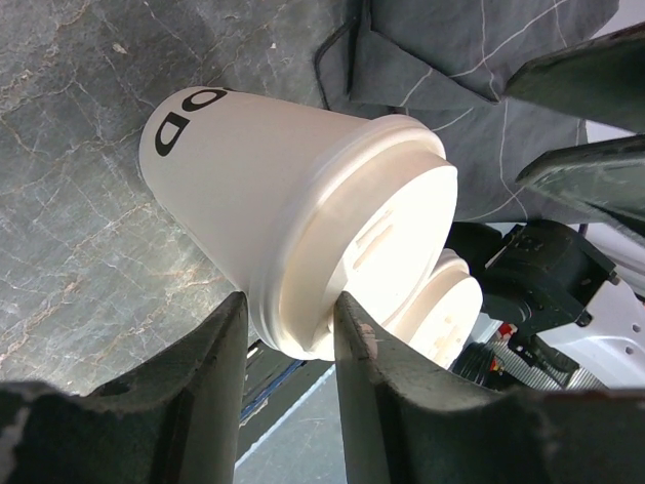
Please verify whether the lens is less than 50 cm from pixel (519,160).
Yes
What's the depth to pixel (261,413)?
38.4 cm
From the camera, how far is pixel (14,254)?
17.5 cm
